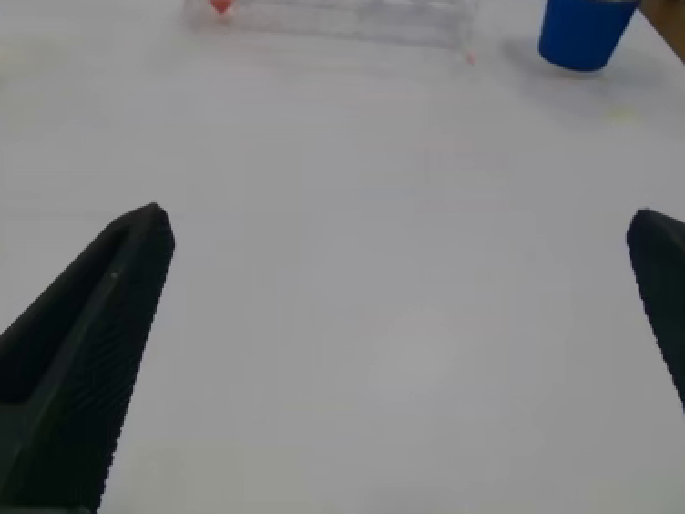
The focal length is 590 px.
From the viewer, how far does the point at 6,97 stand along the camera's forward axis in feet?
1.34

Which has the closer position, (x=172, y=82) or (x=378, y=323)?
(x=378, y=323)

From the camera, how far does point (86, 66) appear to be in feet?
1.46

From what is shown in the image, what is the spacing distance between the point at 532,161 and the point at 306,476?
0.871ft

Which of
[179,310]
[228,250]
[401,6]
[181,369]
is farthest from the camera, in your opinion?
[401,6]

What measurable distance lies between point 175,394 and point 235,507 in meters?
0.06

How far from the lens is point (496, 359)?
281 mm

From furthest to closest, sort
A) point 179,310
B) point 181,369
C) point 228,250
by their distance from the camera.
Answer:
point 228,250 > point 179,310 > point 181,369

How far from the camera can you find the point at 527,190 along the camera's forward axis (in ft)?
1.23

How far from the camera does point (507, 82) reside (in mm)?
473

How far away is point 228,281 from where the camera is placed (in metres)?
0.30

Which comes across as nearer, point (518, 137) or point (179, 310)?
point (179, 310)

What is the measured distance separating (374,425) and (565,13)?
366mm

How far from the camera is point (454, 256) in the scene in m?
0.33

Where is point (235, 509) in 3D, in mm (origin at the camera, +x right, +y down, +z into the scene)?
(-40, 95, 224)

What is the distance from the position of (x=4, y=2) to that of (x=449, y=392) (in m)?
0.51

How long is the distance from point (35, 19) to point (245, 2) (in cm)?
17.6

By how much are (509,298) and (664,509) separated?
0.385 feet

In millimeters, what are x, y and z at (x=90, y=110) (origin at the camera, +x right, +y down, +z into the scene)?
(-172, -100, 404)

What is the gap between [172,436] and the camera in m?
0.24

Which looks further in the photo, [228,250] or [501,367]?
[228,250]

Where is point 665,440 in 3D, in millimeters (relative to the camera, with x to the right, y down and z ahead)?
(143, 81, 256)

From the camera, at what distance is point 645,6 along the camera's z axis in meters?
2.60
